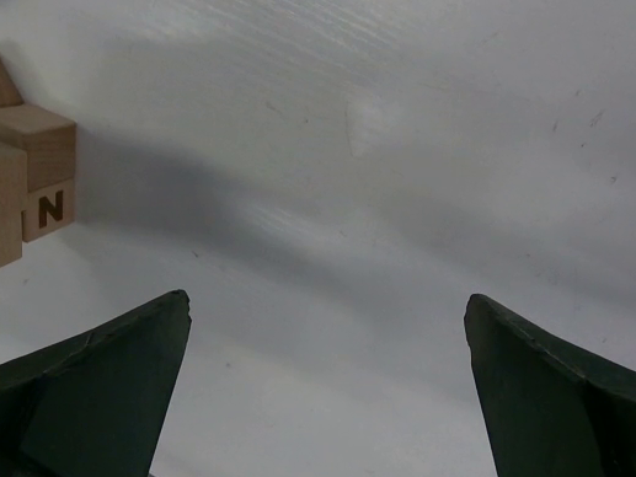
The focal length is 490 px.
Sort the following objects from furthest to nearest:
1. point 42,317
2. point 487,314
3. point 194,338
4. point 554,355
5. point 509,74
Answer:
point 42,317
point 194,338
point 509,74
point 487,314
point 554,355

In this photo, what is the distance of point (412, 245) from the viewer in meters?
0.206

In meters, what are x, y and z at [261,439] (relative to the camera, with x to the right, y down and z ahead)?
(-0.034, 0.121, 0.291)

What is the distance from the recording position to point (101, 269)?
0.931 feet

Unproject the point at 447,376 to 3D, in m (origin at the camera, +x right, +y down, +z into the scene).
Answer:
(0.061, 0.066, 0.225)

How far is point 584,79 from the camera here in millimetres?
159

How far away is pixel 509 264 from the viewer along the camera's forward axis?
193mm

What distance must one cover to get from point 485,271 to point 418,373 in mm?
64

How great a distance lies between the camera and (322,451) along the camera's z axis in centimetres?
27.6

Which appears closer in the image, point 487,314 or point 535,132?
point 487,314

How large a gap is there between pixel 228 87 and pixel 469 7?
102mm

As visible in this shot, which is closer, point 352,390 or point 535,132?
point 535,132

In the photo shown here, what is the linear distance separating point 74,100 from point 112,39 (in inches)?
1.59

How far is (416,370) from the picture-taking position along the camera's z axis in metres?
0.231

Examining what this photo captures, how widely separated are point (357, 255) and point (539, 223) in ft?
0.255

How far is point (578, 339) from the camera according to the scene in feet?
0.639

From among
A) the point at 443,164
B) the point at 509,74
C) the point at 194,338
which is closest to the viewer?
the point at 509,74

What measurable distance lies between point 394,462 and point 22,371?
0.219 meters

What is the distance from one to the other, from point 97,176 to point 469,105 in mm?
189

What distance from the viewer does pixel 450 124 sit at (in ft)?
0.595

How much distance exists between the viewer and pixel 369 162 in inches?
7.84

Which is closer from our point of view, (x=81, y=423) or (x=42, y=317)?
(x=81, y=423)

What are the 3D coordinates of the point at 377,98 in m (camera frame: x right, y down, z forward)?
(0.023, -0.054, 0.188)
